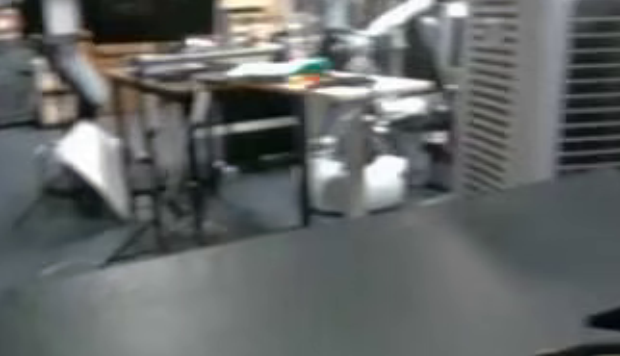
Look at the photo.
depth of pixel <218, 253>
Approximately 69.9 centimetres
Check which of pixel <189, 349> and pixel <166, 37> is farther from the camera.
Pixel <166, 37>
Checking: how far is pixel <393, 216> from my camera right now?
Approximately 80.9 centimetres
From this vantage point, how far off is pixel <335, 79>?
Approximately 194.6 centimetres
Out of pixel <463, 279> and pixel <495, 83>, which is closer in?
Pixel <463, 279>
